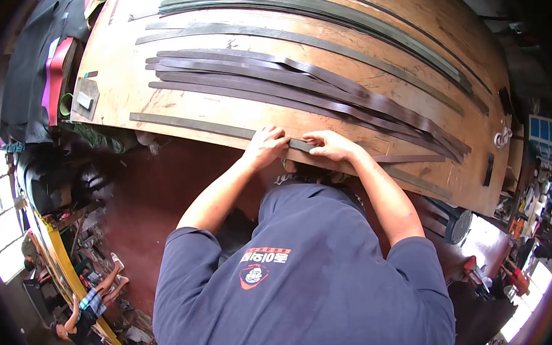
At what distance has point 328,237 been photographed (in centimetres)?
28.5

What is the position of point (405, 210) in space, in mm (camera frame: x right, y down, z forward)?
(258, 73, 318)

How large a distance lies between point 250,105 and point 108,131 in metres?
0.93

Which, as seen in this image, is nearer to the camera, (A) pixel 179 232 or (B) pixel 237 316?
(B) pixel 237 316

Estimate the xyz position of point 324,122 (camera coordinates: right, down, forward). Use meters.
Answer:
(0.140, -0.147, 0.536)

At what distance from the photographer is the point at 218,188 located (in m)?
0.42

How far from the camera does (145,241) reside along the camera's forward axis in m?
1.81

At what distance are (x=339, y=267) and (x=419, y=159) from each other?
0.58m

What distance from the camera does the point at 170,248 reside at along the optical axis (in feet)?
0.96

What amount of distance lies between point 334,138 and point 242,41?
15.88 inches

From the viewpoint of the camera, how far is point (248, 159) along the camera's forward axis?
488 millimetres

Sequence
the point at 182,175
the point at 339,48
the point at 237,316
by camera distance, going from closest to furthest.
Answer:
the point at 237,316, the point at 339,48, the point at 182,175

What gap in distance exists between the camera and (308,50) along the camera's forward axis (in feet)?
1.60

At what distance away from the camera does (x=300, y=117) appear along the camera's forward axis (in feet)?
1.76

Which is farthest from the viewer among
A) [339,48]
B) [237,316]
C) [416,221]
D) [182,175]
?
[182,175]

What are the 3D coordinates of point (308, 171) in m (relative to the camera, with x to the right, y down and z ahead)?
(0.235, -0.008, 1.392)

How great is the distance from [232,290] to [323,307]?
0.11 meters

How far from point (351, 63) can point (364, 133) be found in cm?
22.6

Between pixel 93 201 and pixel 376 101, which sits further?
pixel 93 201

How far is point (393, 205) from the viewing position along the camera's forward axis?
1.099 feet

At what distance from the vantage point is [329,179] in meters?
1.32

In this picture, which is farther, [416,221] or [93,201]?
[93,201]

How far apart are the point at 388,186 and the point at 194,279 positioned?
39.3cm
